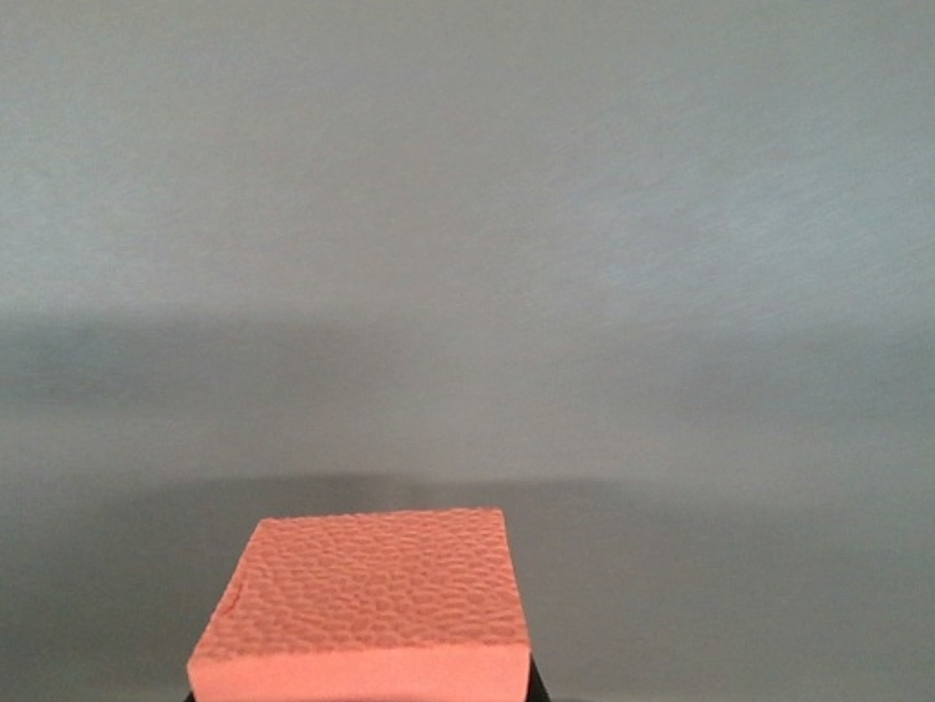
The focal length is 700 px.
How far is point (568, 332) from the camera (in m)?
0.223
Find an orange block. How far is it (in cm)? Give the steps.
Location: (360, 661)
Edge pixels: (188, 673), (528, 673)
Size in the image = 528 - 188 = 340 px
True size ≈ 5.8 cm
Depth = focal length * true size / size in the image = 700 * 5.8 / 340 = 11.9 cm
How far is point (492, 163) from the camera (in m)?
0.216
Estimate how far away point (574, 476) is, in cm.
22.9
